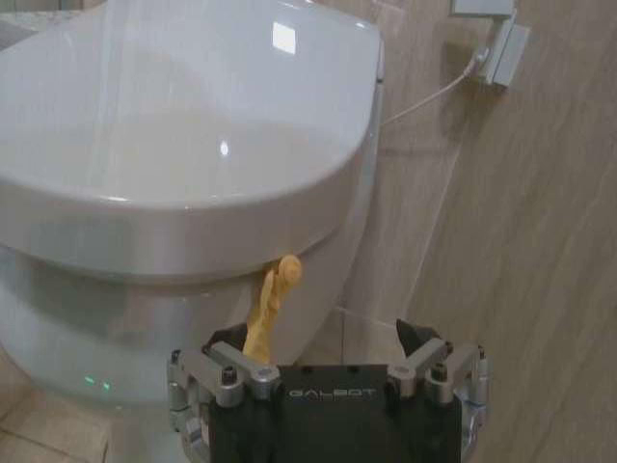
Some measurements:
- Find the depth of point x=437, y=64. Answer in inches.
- 27.9 inches
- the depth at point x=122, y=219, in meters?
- 0.175 meters
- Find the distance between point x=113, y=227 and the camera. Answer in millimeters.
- 175 millimeters
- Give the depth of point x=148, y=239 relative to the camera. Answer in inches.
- 7.1 inches
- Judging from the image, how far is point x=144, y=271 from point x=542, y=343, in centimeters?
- 50.1 centimeters
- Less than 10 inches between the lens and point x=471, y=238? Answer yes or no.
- no
